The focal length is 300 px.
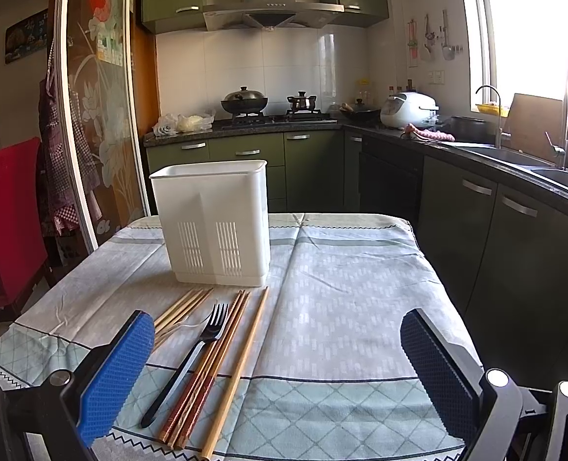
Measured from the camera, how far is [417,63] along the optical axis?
169.8 centimetres

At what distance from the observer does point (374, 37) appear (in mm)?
2054

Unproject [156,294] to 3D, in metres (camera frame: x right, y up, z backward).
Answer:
(-0.178, -0.090, -0.389)

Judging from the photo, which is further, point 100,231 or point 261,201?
point 100,231

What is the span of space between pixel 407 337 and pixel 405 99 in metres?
1.672

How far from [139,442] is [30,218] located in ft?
4.217

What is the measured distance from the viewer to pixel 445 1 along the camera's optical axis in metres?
1.230

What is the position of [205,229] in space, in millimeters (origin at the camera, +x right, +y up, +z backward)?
(-98, 2, -370)

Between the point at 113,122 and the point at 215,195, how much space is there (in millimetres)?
1306

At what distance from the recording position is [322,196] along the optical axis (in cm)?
205.3

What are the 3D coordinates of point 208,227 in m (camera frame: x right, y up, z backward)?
(-0.094, 0.003, -0.369)

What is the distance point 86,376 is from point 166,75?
2.485 meters

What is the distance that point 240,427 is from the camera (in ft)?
0.689

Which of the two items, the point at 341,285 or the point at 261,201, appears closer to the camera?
the point at 261,201

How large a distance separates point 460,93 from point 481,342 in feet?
4.469

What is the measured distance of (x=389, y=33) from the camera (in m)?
1.849

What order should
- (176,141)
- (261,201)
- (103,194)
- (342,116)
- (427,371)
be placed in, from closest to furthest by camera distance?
(427,371), (261,201), (103,194), (176,141), (342,116)

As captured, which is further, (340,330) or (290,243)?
(290,243)

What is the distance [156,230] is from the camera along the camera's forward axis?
1.968ft

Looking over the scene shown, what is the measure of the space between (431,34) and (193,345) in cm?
210.3

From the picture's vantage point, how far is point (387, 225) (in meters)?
0.563

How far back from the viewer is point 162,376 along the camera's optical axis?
260 millimetres

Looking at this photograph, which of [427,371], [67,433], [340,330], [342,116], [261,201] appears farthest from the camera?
[342,116]
